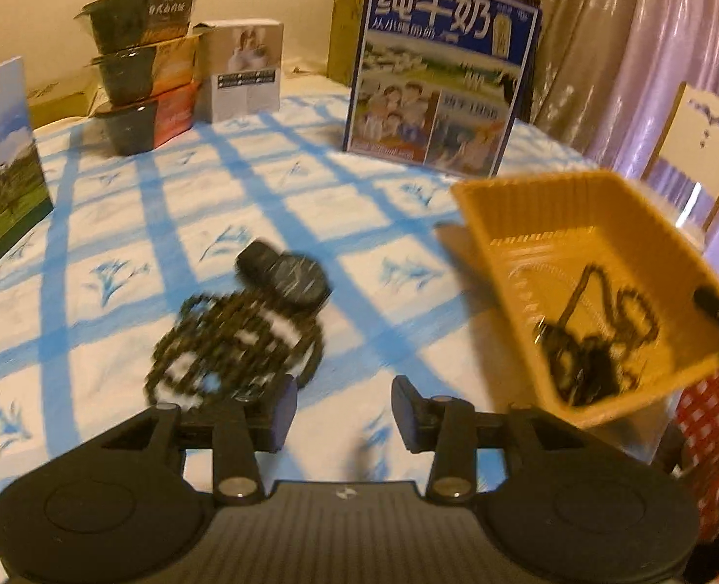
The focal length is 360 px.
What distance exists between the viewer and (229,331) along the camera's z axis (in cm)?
22.9

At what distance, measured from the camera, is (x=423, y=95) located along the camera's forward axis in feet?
1.413

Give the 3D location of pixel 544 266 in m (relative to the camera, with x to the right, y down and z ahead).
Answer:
(0.189, -0.026, 0.338)

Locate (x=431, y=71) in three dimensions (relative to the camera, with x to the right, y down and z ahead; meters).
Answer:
(0.097, -0.287, 0.406)

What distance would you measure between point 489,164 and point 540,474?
1.622ft

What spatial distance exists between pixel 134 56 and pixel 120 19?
65 mm

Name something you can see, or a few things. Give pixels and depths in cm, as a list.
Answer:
- black wristwatch (296, 276): 26.3 cm
- yellow ribbed tray (516, 213): 35.9 cm

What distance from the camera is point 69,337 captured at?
209 millimetres

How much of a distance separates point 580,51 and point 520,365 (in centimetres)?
180.6

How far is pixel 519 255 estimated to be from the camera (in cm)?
35.4

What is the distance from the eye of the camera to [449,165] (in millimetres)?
489

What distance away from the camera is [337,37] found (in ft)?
2.758

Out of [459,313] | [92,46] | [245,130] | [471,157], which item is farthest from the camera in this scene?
[92,46]

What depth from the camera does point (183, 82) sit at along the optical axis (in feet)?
1.544

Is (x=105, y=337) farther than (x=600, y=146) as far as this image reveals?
No

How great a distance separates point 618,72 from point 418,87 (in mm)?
1500

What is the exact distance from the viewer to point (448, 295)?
303 millimetres

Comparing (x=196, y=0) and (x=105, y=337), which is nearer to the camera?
(x=105, y=337)
